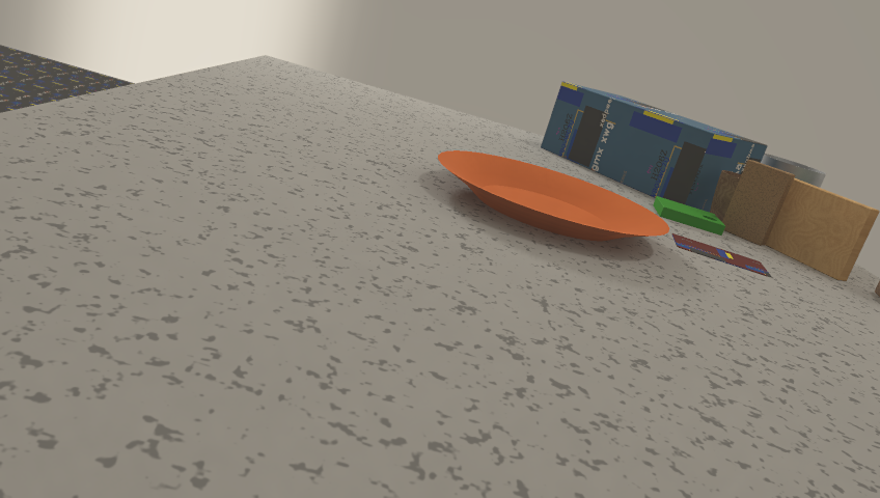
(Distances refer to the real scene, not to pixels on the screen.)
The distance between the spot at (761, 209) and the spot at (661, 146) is 149 millimetres.
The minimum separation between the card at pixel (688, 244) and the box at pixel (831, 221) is 89 millimetres.
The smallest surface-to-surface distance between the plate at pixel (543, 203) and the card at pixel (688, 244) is 33 millimetres.
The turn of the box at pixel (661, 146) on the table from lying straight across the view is 51 deg.
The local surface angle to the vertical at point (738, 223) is 0 deg.
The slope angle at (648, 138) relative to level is 90 deg.
